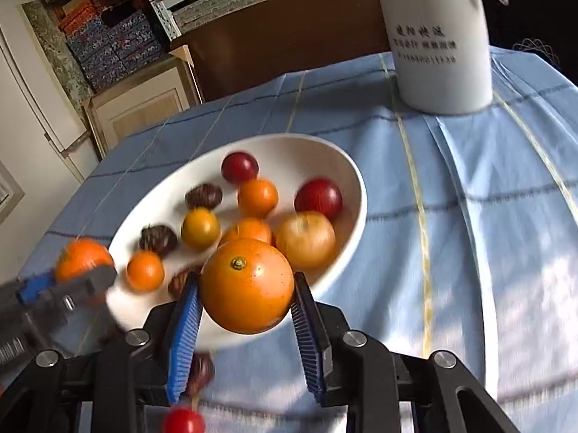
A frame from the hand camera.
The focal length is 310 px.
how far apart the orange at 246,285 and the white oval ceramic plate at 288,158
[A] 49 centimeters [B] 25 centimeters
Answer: B
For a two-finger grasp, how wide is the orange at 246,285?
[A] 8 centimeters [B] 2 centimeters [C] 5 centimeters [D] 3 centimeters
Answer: D
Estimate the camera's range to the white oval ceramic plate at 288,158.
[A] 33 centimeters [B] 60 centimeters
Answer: A
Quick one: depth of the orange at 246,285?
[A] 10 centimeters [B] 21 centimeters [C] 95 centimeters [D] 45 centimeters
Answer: A
